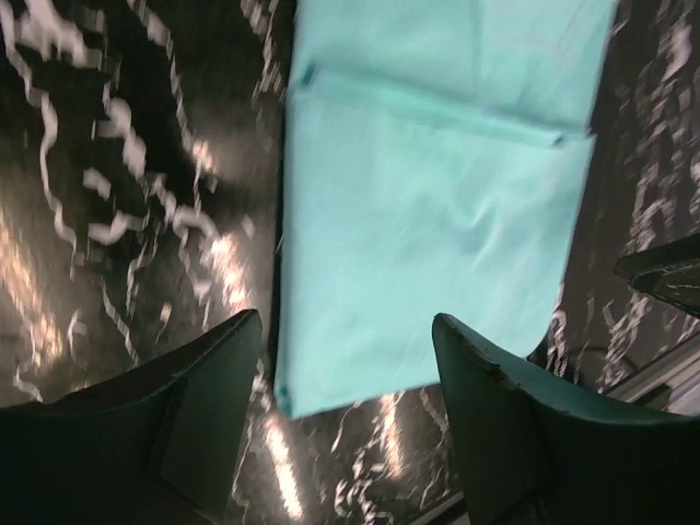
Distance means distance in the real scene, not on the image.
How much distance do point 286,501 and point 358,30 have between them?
295 millimetres

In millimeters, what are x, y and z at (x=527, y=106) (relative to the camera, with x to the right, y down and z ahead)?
(112, -102, 270)

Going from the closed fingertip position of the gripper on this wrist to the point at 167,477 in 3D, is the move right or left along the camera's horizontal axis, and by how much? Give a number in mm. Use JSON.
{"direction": "left", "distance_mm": 31}

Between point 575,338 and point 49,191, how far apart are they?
434 mm

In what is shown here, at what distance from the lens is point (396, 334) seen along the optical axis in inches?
10.83

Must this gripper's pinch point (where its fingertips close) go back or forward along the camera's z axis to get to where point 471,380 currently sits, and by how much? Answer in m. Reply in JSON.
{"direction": "back", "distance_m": 0.045}

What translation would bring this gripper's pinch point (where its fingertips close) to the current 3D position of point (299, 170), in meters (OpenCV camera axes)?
(-0.024, -0.068, 0.064)

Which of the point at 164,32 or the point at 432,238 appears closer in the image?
the point at 164,32

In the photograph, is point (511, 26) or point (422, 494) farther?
point (422, 494)

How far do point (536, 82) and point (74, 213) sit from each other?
26.8cm

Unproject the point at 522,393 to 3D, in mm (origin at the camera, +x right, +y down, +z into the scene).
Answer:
(32, 23, 78)

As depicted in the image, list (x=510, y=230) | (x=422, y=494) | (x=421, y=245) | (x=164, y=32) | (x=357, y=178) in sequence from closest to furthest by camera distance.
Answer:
(x=164, y=32), (x=357, y=178), (x=421, y=245), (x=510, y=230), (x=422, y=494)

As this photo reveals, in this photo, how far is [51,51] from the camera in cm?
16.1

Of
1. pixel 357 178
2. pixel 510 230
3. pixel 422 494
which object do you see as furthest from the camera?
pixel 422 494

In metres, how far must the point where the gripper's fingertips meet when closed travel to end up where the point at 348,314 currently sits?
0.103

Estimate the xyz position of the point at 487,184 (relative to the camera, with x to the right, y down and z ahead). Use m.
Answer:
(0.086, -0.052, 0.271)

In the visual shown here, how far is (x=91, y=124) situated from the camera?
173 millimetres

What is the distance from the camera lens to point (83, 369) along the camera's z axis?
0.201m

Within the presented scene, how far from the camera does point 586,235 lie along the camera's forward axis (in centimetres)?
37.0

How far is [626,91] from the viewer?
0.336m

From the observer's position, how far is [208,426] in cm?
9.5

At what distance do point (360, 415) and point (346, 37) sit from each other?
0.777 feet

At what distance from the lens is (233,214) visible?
0.701 feet

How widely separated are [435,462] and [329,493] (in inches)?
4.06

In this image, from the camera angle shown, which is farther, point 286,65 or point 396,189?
point 396,189

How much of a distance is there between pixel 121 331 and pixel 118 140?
3.53 inches

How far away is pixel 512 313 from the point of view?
32.3cm
